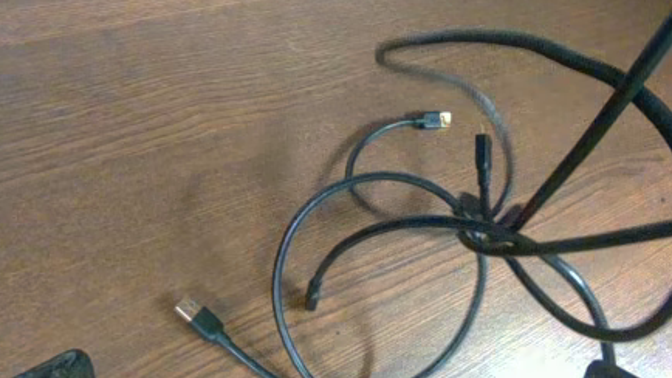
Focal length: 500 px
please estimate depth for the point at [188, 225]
341 mm.
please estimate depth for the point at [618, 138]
508 mm.
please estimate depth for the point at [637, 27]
598 mm.
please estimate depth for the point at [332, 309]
348 mm.
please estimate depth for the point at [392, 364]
345 mm.
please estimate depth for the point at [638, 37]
590 mm.
